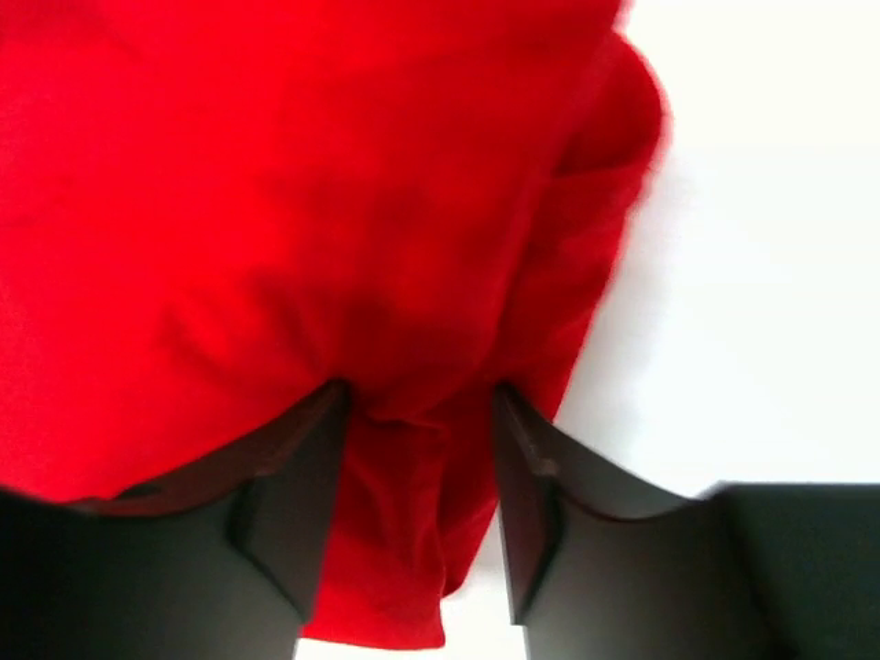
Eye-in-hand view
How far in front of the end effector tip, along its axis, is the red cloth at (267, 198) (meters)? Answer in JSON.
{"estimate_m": 0.024}
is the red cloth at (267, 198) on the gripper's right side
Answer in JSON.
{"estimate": false}
